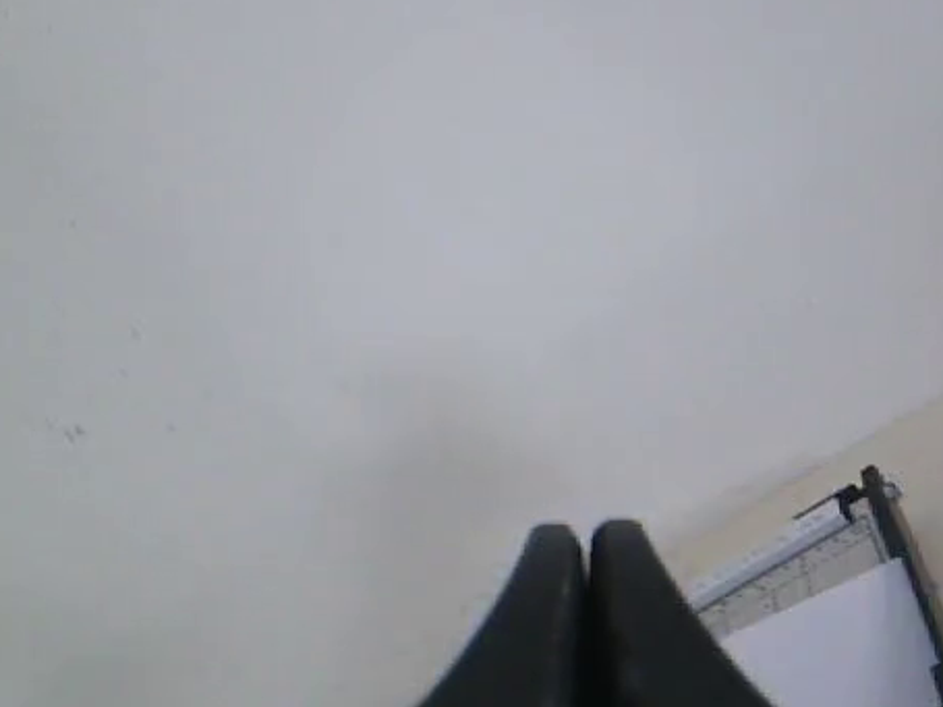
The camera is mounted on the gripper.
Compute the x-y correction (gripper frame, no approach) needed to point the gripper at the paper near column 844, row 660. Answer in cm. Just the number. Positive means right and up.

11.5, -22.3

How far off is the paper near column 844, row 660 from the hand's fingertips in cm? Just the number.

36.5

